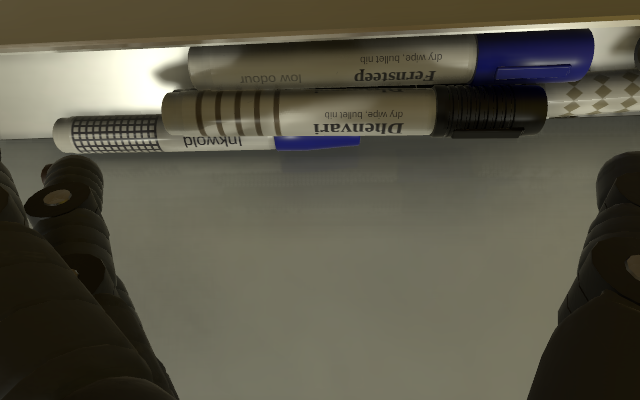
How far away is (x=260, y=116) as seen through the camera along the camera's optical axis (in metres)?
0.15

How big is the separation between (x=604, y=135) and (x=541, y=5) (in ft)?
0.30

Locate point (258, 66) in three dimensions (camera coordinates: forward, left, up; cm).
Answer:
(14.1, 2.1, 4.6)

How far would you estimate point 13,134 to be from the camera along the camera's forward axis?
0.670ft

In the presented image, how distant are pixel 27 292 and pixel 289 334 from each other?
0.12 m

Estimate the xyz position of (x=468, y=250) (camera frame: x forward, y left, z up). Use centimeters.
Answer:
(17.4, -6.3, -2.1)

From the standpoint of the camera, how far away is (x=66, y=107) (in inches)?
7.27

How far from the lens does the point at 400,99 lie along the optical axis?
145mm

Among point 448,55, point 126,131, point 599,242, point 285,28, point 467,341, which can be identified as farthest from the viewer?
point 285,28

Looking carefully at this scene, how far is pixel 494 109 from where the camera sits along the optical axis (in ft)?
0.47

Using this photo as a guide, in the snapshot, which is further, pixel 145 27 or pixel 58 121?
pixel 145 27

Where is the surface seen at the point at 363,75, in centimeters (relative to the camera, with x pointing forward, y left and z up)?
(14.2, -1.5, 4.3)

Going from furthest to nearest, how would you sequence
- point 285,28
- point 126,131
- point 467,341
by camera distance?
point 285,28
point 126,131
point 467,341

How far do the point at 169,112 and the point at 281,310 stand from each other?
0.09 m

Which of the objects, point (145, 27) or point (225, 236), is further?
point (145, 27)

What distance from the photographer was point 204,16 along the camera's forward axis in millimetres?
244

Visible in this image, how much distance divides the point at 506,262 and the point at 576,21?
92 mm

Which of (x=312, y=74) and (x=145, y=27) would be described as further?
(x=145, y=27)

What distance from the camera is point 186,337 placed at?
165 millimetres

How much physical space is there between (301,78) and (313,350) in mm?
103

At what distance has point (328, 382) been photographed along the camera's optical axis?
15.6cm

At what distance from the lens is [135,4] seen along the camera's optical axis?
25.0cm

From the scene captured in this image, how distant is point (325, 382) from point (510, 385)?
2.72 inches
